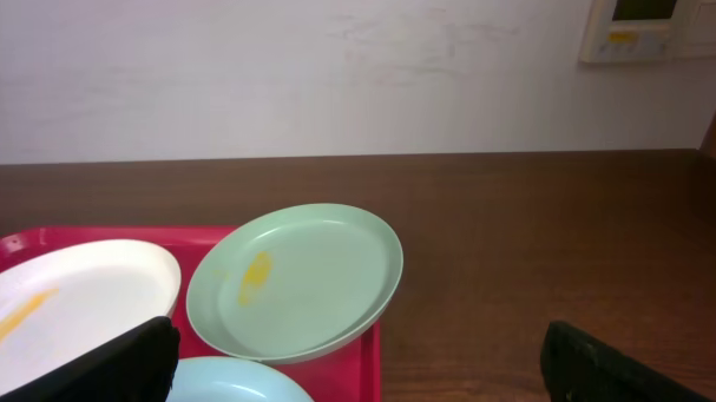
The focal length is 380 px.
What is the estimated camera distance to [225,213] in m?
0.477

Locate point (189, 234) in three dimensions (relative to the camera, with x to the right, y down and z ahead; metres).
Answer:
(-0.186, 0.036, 0.421)

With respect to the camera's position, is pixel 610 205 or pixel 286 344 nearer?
pixel 286 344

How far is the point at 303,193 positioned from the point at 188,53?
0.272 metres

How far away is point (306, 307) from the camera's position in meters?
0.323

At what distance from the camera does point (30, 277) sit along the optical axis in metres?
0.353

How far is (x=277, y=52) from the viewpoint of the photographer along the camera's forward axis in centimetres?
55.3

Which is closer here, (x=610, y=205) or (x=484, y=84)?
(x=610, y=205)

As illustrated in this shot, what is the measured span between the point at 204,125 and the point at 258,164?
4.19 inches

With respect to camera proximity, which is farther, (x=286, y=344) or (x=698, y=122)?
(x=698, y=122)

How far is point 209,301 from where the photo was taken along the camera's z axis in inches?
12.92

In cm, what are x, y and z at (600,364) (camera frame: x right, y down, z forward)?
(4.6, 3.1, 7.3)

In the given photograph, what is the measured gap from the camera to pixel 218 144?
621 mm

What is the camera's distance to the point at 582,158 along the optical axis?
0.604 m

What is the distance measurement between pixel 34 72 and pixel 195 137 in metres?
0.242

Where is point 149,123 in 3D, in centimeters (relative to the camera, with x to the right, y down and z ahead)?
(-33.1, -12.4, 60.3)

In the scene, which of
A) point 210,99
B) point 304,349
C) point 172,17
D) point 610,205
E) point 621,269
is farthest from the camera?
point 210,99

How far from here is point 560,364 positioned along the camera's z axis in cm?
8.7

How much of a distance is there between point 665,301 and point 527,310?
12.5 cm

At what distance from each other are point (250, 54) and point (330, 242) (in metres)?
0.331

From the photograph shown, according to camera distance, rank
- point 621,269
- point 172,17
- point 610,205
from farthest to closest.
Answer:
1. point 172,17
2. point 610,205
3. point 621,269

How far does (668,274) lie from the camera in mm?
364

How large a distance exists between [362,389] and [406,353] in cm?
4.6
